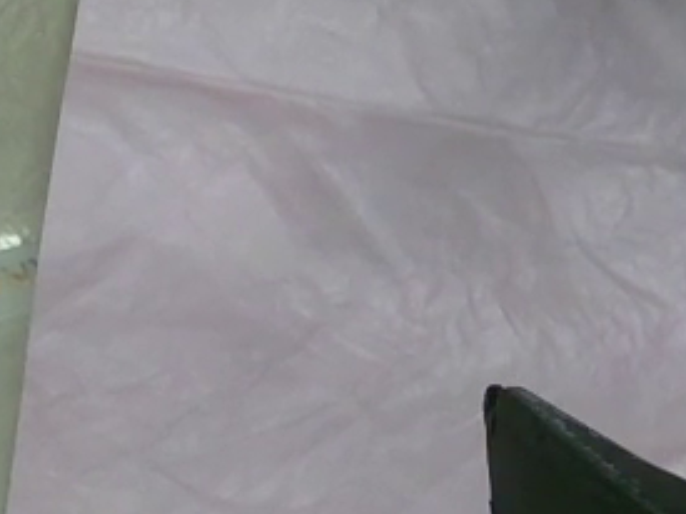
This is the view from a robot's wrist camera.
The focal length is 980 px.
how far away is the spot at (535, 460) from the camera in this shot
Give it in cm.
12.6 centimetres
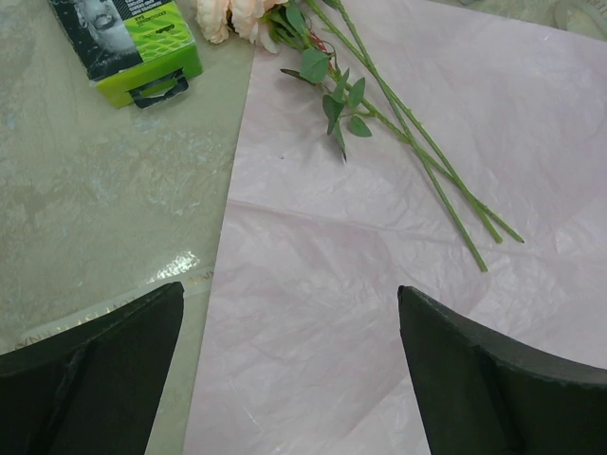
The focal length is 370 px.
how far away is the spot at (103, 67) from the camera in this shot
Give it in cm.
31.6 centimetres
